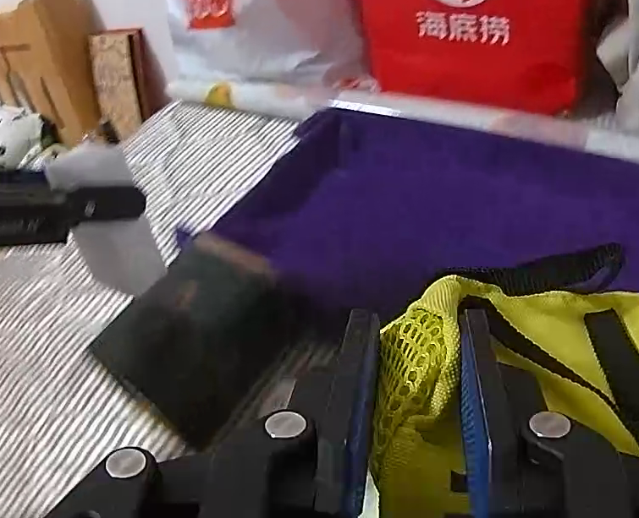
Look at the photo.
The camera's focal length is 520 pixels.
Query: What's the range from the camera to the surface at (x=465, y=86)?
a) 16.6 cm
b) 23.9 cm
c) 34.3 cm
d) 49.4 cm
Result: d
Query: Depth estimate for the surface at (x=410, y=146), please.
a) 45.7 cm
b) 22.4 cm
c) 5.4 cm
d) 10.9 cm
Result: a
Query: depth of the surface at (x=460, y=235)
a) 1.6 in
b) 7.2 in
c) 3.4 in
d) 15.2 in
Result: d
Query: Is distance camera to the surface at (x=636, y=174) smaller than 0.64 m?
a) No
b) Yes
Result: b
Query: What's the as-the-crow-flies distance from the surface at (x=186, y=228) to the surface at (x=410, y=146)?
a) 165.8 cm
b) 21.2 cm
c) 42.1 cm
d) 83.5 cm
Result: b
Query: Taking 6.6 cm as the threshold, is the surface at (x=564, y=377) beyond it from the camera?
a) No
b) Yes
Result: b
